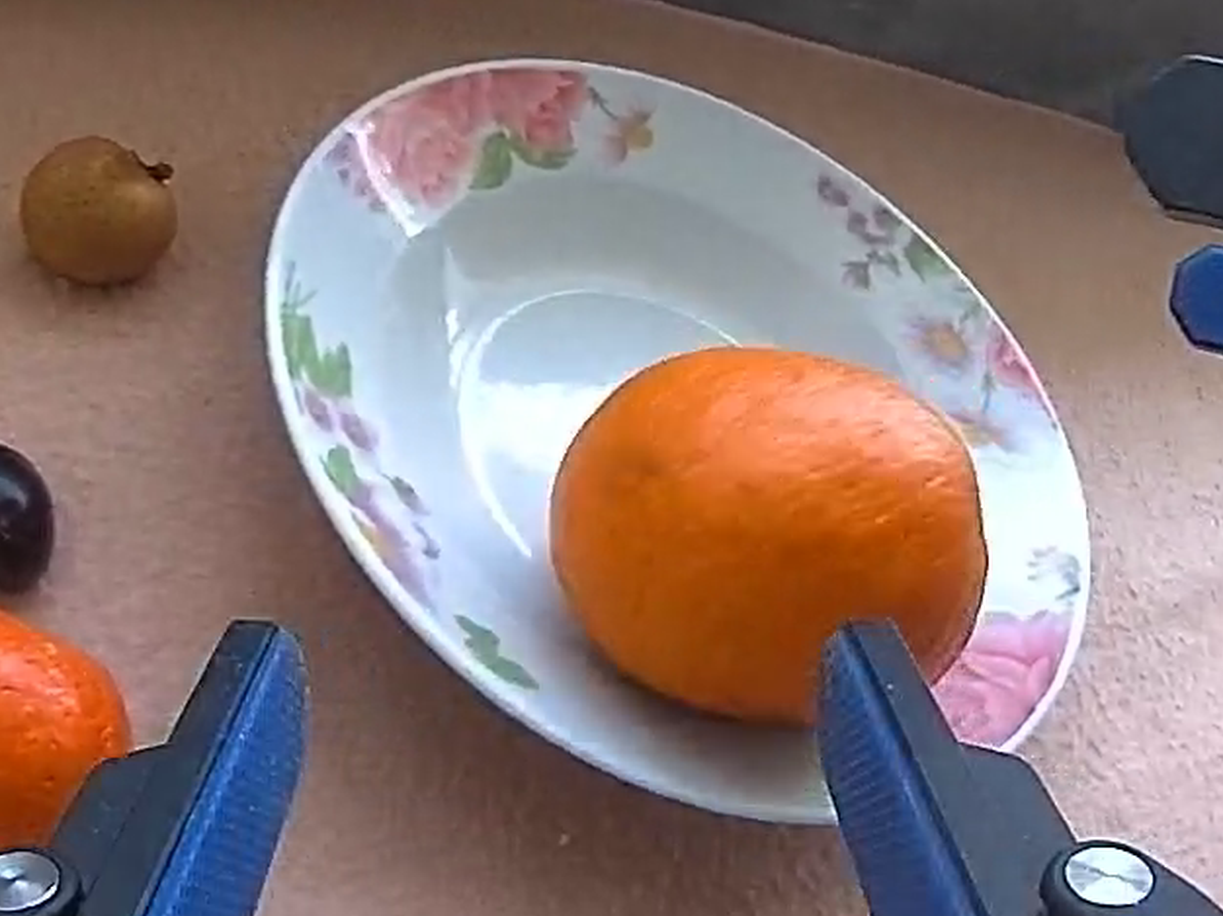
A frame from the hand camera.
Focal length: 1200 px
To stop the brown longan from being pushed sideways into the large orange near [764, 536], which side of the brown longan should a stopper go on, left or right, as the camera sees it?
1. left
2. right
2
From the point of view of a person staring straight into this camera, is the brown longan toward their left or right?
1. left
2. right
2
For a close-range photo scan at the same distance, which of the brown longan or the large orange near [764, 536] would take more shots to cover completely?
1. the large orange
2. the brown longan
1
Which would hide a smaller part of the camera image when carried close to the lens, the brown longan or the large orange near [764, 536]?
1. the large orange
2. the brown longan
2
